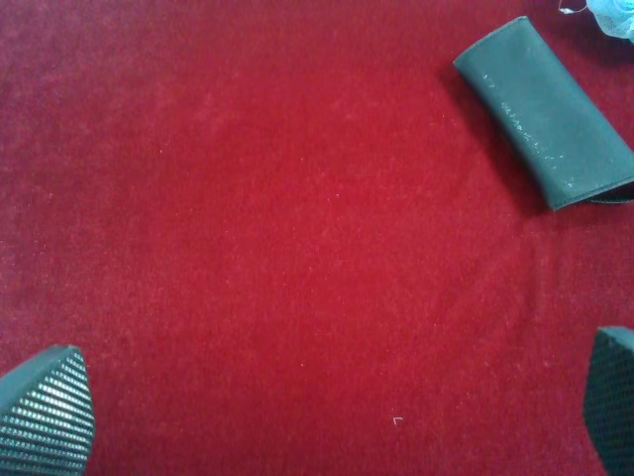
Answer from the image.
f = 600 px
**Question:** Relative to the hand, does the wallet fall on the left or right? Return JSON.
**Answer:** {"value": "right"}

**Question:** How far does the hand have to reach forward to get level with the wallet in m? Return JSON.
**Answer:** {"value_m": 0.345}

